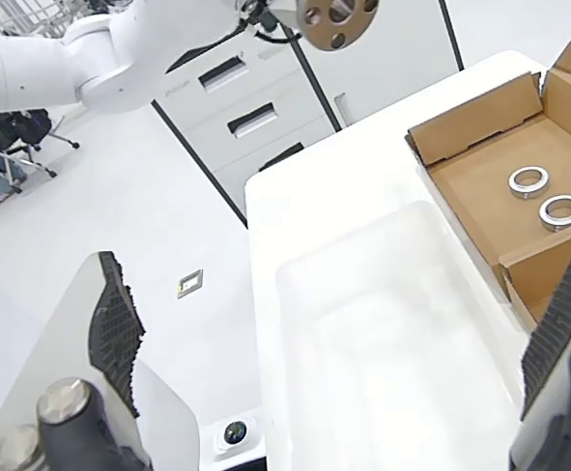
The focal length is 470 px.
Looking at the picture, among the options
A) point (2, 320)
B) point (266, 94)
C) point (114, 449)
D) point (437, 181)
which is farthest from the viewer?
point (266, 94)

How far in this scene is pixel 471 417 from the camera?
40.9cm

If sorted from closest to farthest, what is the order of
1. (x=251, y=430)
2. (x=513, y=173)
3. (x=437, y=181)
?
(x=513, y=173) < (x=437, y=181) < (x=251, y=430)

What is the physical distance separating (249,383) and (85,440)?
1466 mm

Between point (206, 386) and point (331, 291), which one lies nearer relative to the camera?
point (331, 291)

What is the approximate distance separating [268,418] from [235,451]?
429 mm

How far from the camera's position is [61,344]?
9.8 centimetres

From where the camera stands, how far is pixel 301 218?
2.578ft

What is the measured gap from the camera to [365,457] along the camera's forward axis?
1.439ft

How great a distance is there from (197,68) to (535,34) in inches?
74.39

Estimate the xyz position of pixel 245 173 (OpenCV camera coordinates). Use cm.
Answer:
(-11.4, -16.2, 126.6)

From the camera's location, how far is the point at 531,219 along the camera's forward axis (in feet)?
1.729

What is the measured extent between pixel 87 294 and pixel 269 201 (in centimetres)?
78.5

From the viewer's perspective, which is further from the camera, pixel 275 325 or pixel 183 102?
pixel 183 102

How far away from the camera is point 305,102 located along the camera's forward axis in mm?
1166

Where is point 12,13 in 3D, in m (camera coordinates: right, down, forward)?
(-3.223, -2.604, 5.876)

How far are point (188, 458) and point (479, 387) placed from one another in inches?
13.87

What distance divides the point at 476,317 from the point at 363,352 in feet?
0.436

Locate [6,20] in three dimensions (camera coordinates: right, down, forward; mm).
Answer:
(-3309, -2540, 5922)

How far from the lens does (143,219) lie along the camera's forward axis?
9.044 ft

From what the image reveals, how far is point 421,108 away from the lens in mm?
831

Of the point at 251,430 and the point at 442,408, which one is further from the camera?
the point at 251,430

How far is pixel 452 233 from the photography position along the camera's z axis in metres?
0.574
